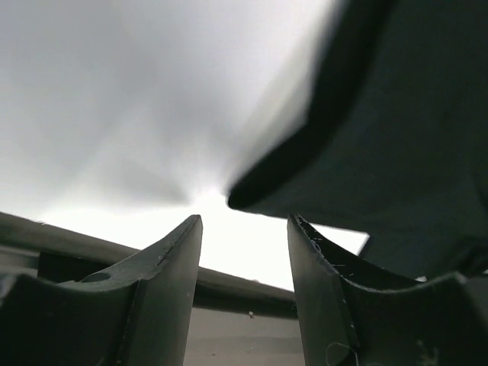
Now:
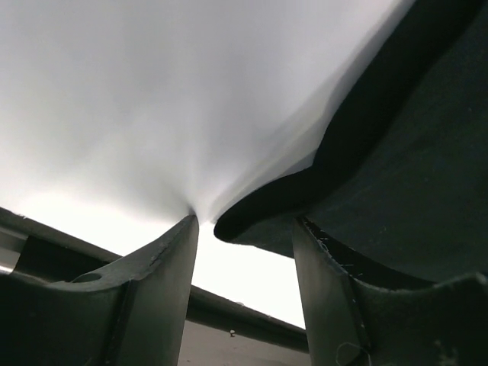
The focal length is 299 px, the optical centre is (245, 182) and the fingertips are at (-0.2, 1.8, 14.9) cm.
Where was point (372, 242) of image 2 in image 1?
[363, 190]
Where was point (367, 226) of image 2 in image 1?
[355, 174]
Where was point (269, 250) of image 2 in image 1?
[280, 216]
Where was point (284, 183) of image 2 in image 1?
[283, 146]
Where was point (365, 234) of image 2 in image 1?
[355, 183]
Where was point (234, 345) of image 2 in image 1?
[255, 327]
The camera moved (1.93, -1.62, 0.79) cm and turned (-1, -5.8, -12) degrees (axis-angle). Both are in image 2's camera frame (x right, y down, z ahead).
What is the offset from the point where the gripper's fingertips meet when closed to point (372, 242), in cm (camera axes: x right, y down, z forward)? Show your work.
Match in image 1: (363, 190)
Lens distortion: small
Corrected for the turn = (363, 190) rotated by (1, 5.8, 12) degrees = (395, 214)
Disparity in y = 214 − 242 = -28 px
Pixels from centre = 214 − 182 = 32 px
Depth = (focal length × move down − pixels from centre × move ahead) ÷ disparity = (299 × (-1.62) − 32 × 0.79) ÷ (-28) = (-484.38 − 25.28) ÷ (-28) = -509.66 ÷ (-28) = 18.2 cm
Right of the camera = (x − centre x) × depth ÷ focal length = (372 − 245) × 18.2 ÷ 299 = 7.7 cm
Down from the camera = (y − centre y) × depth ÷ focal length = (242 − 182) × 18.2 ÷ 299 = 3.7 cm
Offset = (right, down, depth) − fingertips = (7.7, 3.7, 18.2) − (-0.2, 1.8, 14.9) = (7.9, 1.9, 3.3) cm
Between the fingers? no
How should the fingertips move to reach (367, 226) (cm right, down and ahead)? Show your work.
Match in image 1: (355, 174)
Lens distortion: small
Corrected for the turn = (355, 174) rotated by (1, 5.8, 12) degrees = (390, 196)
Disparity in y = 196 − 226 = -30 px
Pixels from centre = 196 − 182 = 14 px
Depth = (focal length × move down − pixels from centre × move ahead) ÷ disparity = (299 × (-1.62) − 14 × 0.79) ÷ (-30) = (-484.38 − 11.06) ÷ (-30) = -495.44 ÷ (-30) = 16.5 cm
Right of the camera = (x − centre x) × depth ÷ focal length = (367 − 245) × 16.5 ÷ 299 = 6.7 cm
Down from the camera = (y − centre y) × depth ÷ focal length = (226 − 182) × 16.5 ÷ 299 = 2.4 cm
Offset = (right, down, depth) − fingertips = (6.7, 2.4, 16.5) − (-0.2, 1.8, 14.9) = (6.9, 0.6, 1.6) cm
Between the fingers? no
